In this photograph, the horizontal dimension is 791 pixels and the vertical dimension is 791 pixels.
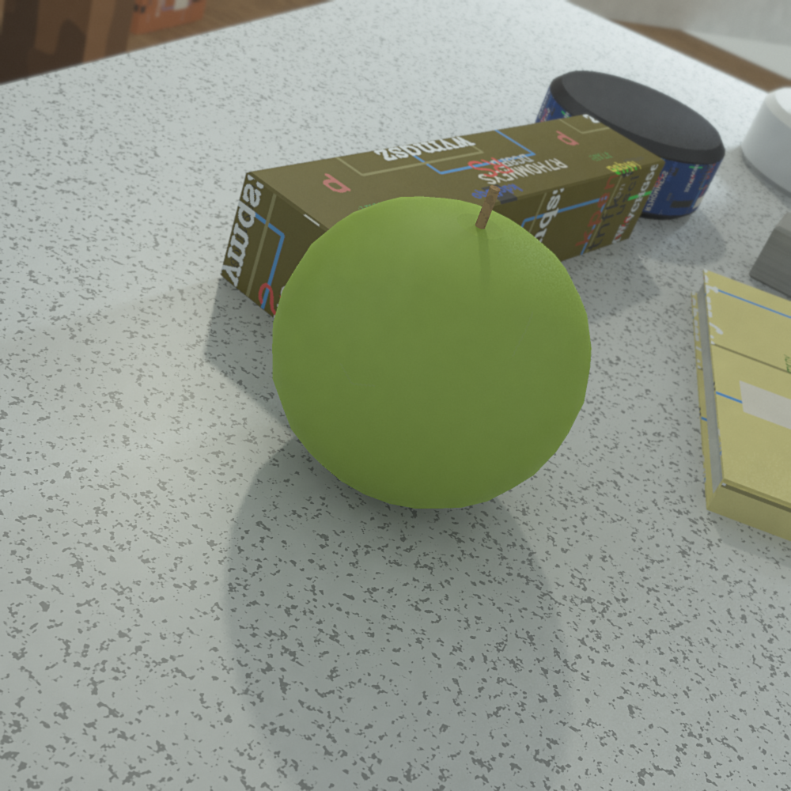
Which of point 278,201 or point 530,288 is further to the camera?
point 278,201

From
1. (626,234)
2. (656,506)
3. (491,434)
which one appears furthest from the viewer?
(626,234)

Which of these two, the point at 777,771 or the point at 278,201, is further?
the point at 278,201

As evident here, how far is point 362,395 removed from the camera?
0.828 feet

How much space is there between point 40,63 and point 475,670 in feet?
5.269

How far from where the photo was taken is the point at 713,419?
1.213 feet

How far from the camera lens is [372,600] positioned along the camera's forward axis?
26.3 cm

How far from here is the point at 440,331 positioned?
24.8 cm

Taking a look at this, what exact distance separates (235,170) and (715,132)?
0.231 metres

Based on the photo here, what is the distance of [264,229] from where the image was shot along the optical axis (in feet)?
1.109

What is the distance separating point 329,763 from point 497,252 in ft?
0.383

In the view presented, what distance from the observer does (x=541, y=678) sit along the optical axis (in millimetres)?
260

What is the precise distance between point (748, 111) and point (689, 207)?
0.748ft

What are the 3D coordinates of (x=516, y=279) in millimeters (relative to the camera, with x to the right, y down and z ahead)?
(27, -26, 257)

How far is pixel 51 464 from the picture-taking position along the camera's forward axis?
26.7cm

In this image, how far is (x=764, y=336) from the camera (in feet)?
1.366

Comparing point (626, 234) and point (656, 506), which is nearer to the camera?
point (656, 506)

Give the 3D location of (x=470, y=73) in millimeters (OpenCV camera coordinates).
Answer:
(39, -168, 594)

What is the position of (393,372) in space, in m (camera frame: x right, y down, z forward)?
(0.000, -0.005, 0.249)

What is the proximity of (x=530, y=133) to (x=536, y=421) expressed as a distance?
8.15 inches

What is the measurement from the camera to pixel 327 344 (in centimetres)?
25.5

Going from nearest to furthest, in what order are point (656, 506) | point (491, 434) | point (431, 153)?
point (491, 434), point (656, 506), point (431, 153)

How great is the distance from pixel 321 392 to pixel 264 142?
0.215 meters
